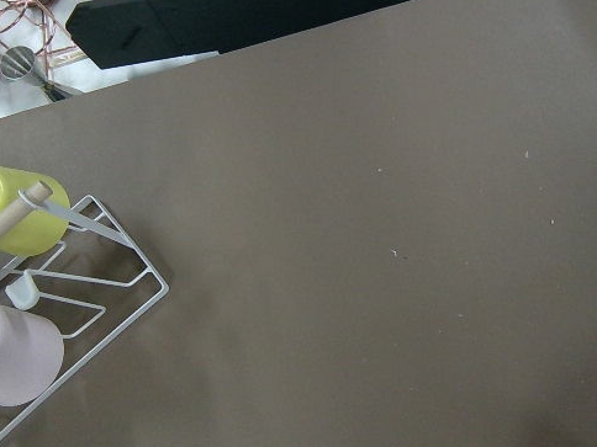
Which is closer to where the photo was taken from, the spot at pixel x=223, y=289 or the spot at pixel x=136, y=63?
the spot at pixel x=223, y=289
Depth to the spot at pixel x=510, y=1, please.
about 59.9 cm
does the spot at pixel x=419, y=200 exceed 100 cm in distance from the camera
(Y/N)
N
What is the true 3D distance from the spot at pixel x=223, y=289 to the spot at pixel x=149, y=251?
about 8.7 cm
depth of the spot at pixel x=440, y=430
about 51.4 cm
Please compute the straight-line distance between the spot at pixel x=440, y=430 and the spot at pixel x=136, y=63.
about 54.1 cm
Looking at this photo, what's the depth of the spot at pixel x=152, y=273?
about 58.4 cm
